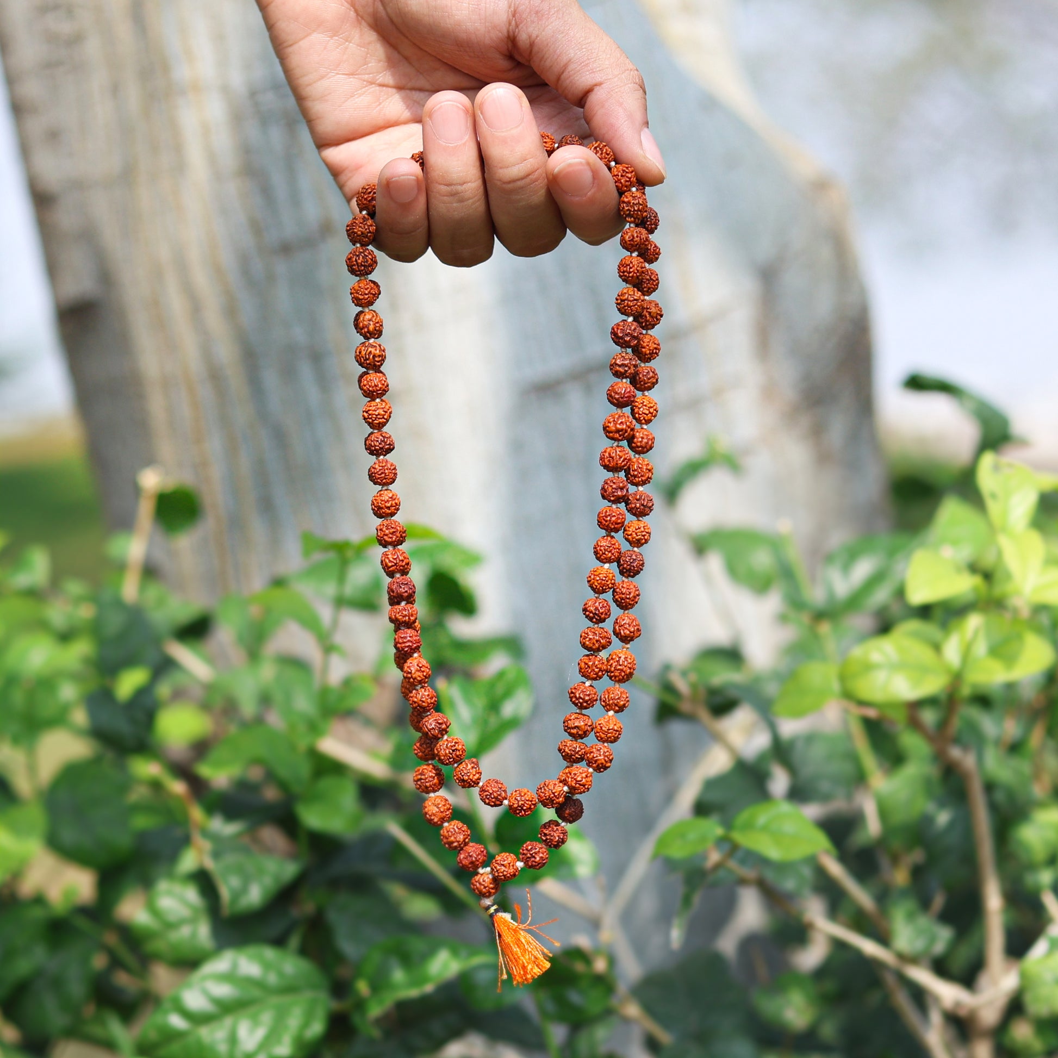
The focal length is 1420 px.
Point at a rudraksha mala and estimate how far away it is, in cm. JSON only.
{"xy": [599, 583], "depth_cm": 44.2}
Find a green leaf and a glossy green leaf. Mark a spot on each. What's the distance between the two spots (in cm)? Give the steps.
Green leaf: at (411, 968), depth ≈ 47.6 cm
Glossy green leaf: at (778, 832), depth ≈ 44.9 cm
Offset in the image plane ≈ 12.9 cm
Depth offset = 47.6 - 44.9 = 2.7 cm
Distance = sqrt(offset in the image plane^2 + depth offset^2) = sqrt(12.9^2 + 2.7^2) = 13.2 cm
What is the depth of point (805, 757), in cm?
55.4
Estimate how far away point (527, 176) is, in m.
0.441
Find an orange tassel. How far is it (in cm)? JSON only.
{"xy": [520, 946], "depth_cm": 41.9}
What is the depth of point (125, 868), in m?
0.587
